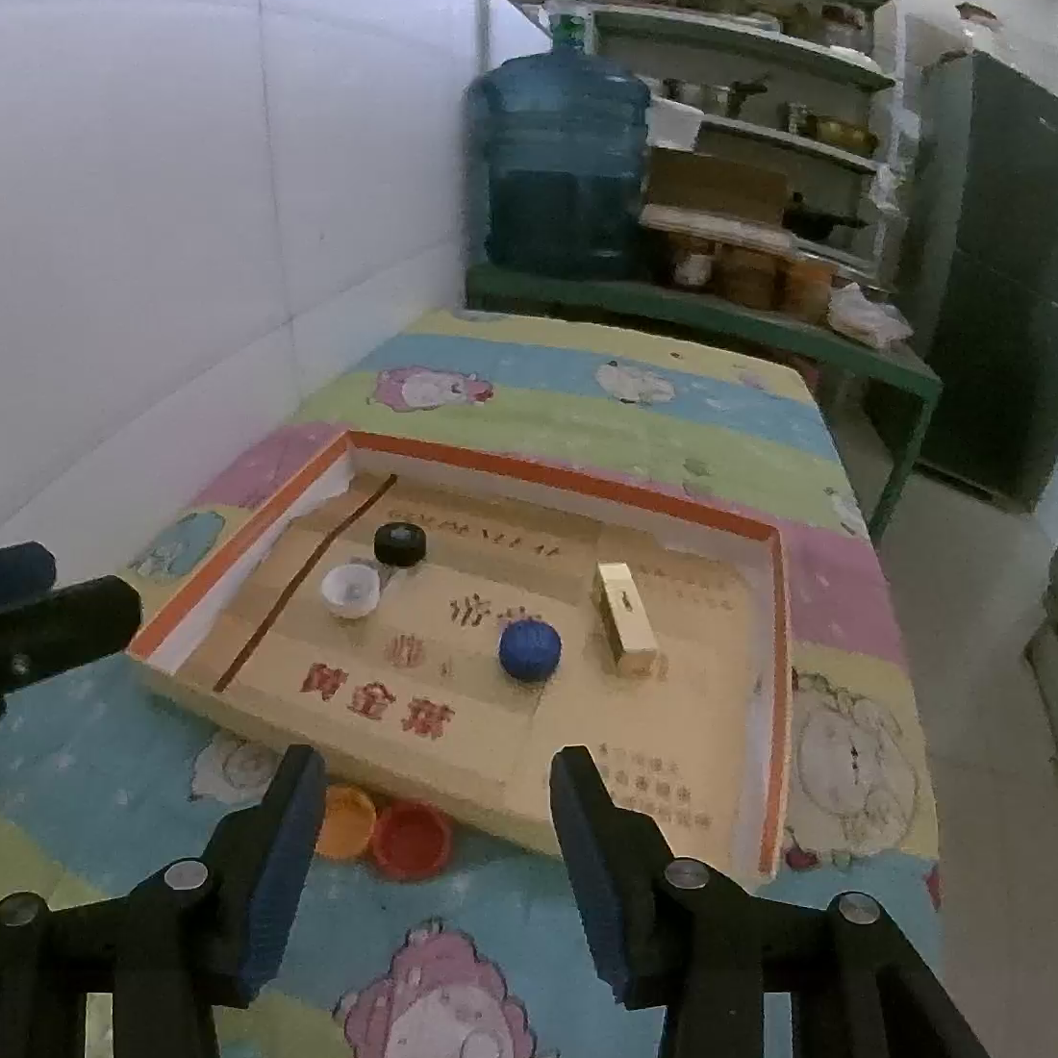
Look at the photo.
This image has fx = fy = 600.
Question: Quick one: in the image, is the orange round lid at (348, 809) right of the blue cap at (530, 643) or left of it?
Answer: left

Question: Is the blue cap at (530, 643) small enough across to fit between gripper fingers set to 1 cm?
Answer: no

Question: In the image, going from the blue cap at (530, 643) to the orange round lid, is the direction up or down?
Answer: down

